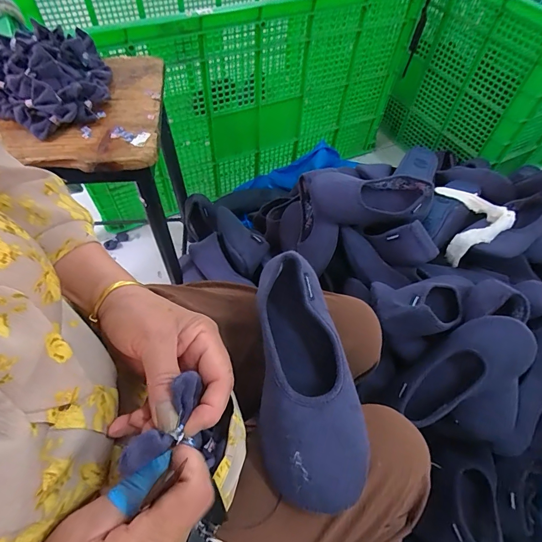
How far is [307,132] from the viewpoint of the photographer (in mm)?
1152

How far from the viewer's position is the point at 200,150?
1015 millimetres

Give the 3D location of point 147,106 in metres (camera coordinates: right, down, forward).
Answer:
(-0.199, -0.265, 0.566)

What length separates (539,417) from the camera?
1.923 ft

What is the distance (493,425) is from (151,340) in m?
0.531

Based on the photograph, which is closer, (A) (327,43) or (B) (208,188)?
(A) (327,43)

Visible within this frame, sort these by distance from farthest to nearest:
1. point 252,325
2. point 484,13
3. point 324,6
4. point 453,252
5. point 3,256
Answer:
point 484,13
point 324,6
point 453,252
point 252,325
point 3,256

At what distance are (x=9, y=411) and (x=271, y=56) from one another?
3.162ft

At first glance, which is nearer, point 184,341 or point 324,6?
point 184,341

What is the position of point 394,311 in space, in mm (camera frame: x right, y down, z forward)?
(189, 62, 536)

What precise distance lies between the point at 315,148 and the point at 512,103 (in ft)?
1.845

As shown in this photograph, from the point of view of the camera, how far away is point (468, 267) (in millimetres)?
703

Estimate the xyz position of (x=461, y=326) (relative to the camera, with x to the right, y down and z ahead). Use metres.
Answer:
(0.302, 0.089, 0.556)

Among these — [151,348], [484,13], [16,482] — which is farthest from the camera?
[484,13]

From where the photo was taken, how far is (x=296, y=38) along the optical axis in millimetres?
882

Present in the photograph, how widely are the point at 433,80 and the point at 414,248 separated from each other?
0.852 m

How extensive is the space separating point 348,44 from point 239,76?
32.3 centimetres

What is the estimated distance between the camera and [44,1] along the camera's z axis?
3.582 feet

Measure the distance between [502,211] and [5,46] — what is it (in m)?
0.904

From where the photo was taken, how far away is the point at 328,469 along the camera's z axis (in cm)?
29.7

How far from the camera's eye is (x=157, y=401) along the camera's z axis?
228mm

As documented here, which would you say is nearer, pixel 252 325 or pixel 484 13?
pixel 252 325

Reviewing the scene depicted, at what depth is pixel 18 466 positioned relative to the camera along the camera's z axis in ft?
0.532
